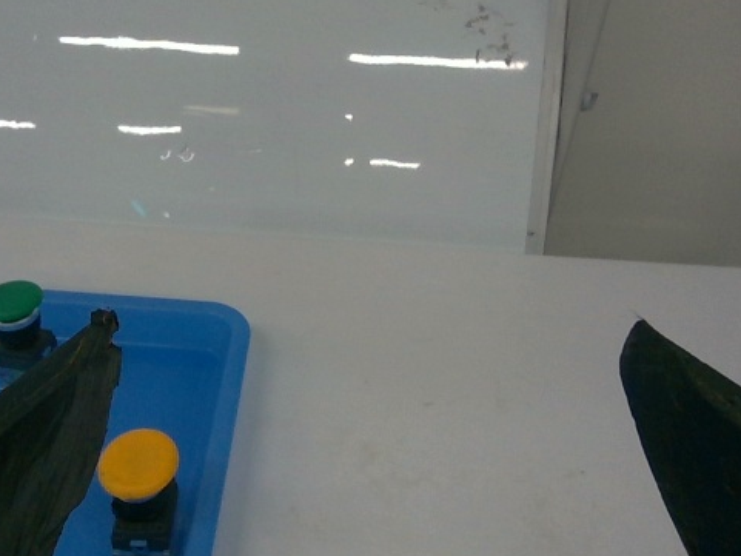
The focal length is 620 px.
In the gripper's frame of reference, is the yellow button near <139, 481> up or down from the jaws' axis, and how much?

19.1 cm down

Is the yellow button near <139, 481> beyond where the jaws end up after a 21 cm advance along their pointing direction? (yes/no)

no

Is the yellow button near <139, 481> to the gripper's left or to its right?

left

